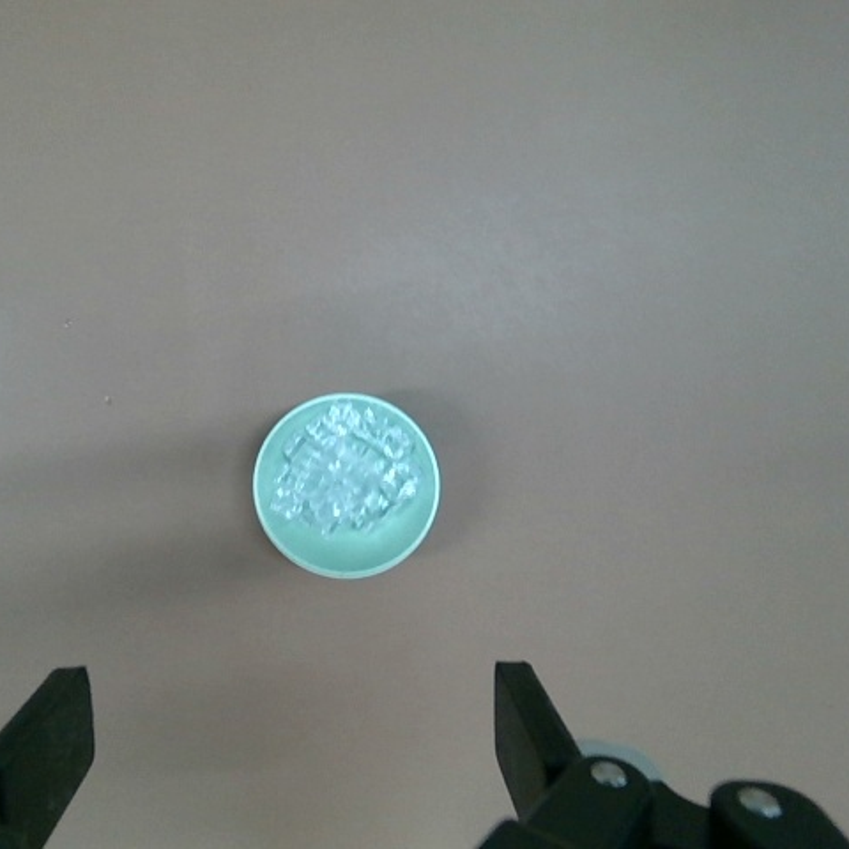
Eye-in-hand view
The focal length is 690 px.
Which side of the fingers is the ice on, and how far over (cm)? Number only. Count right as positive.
+2.0

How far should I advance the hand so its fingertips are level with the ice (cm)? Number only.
35.4

